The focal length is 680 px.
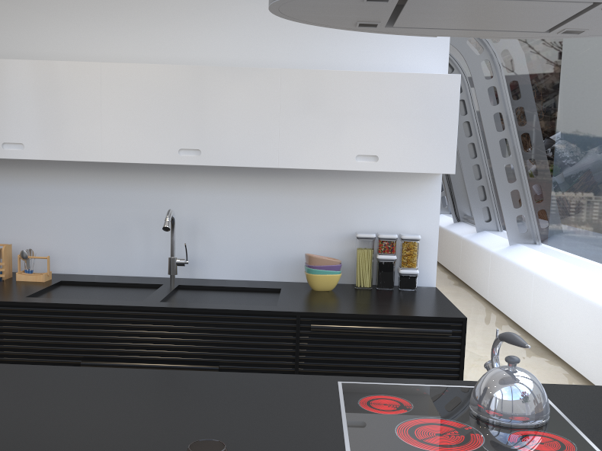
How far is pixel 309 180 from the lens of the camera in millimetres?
3919

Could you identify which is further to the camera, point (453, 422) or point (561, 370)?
point (561, 370)

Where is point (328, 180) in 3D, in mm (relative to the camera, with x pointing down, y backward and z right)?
(-262, -3918, 157)

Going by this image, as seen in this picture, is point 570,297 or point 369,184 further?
point 570,297

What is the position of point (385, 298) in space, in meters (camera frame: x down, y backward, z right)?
(0.39, -3.56, 0.45)

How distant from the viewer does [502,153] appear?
27.0 ft

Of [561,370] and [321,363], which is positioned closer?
[321,363]

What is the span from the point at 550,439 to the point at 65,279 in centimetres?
288

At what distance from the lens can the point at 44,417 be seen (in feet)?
5.82

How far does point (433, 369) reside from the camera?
3.18m

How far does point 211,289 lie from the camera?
3748 mm

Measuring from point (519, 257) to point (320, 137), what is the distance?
4102 millimetres

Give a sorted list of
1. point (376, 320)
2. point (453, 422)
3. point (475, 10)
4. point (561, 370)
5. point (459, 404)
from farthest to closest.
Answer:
point (561, 370), point (376, 320), point (459, 404), point (453, 422), point (475, 10)

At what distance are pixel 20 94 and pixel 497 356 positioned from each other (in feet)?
9.16

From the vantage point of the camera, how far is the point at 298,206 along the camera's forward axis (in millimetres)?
3934

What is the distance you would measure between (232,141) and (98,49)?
1016mm

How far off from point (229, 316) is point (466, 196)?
318 inches

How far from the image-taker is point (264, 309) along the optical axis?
3182 millimetres

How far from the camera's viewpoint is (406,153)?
3.55m

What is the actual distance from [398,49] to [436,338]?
5.49ft

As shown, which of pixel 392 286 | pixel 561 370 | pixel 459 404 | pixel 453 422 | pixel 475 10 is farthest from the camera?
pixel 561 370

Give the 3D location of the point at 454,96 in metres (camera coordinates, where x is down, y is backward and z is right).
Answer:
(-0.67, -3.53, 0.80)

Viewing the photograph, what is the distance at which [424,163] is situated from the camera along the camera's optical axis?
3557 mm
